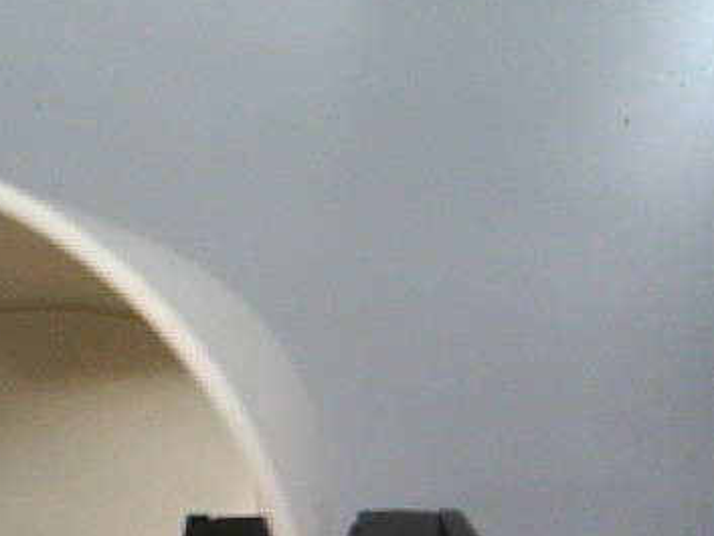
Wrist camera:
does the surface at 185,162 sit closer to the lens than the surface at 676,348 does
Write 1 for yes and 0 for no. 0
does the surface at 640,265 sit closer to the lens than the surface at 672,43 does
Write 1 for yes and 0 for no. 1
Length of the straight line joining the surface at 593,203 and the surface at 185,162? 0.61 meters.
I want to know how far the surface at 338,191 is from the camera. 1.48 meters.
How far away from the viewer does the surface at 593,203 sit? 1.47 meters.
Let me know the depth of the surface at 516,75. 1.65 meters.
What's the spatial distance between the surface at 516,75 and the surface at 338,191? 0.39 meters.
How far is it from the surface at 640,265 over to the surface at 676,348? 0.14 meters.
